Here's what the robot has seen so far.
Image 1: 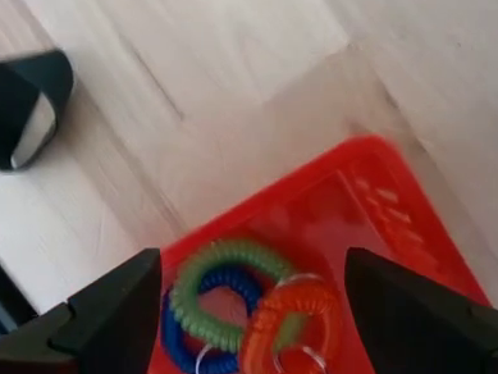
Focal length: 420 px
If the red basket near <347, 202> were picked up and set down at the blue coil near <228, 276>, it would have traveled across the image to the left.
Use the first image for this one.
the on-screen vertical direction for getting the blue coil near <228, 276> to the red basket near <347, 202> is up
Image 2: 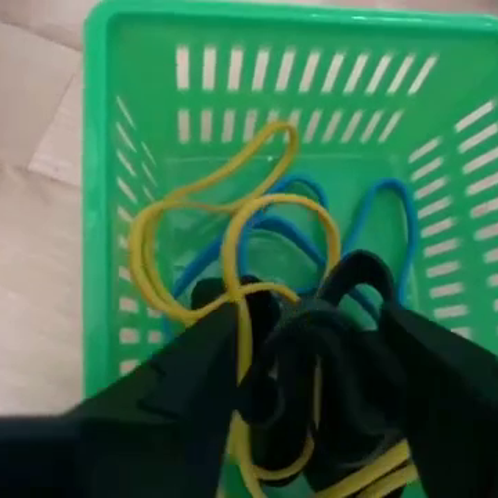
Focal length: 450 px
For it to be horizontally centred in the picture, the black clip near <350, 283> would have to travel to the left.
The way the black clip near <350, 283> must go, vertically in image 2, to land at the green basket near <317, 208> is up.
